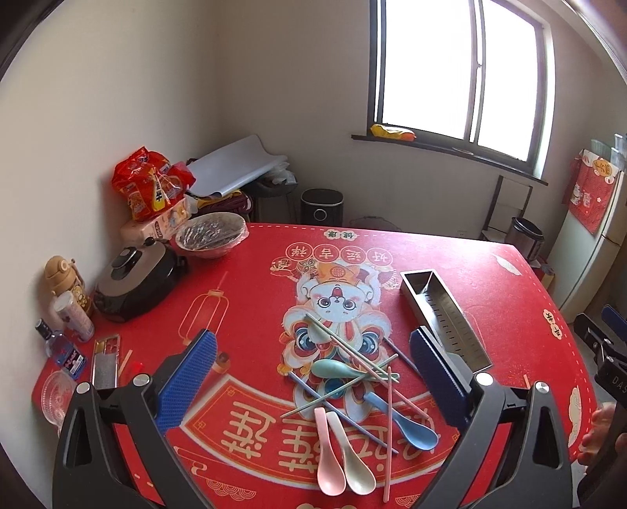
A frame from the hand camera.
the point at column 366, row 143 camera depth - 120.8 cm
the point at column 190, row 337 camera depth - 41.6 cm
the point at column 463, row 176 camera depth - 122.3 cm
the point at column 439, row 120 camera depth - 116.3 cm
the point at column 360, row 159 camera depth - 126.5 cm
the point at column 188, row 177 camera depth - 71.4 cm
